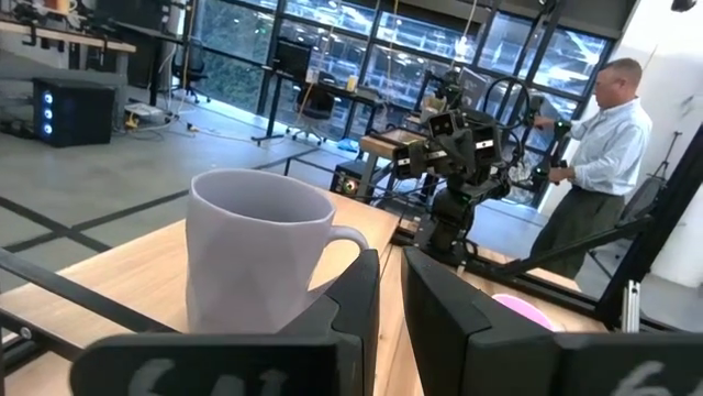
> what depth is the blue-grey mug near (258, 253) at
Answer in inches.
About 7.7 inches
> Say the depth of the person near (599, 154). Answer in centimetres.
About 181.4 centimetres
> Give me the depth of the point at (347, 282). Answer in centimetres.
About 8.0 centimetres
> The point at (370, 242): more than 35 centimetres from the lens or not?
Yes
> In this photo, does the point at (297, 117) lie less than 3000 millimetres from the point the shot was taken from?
No
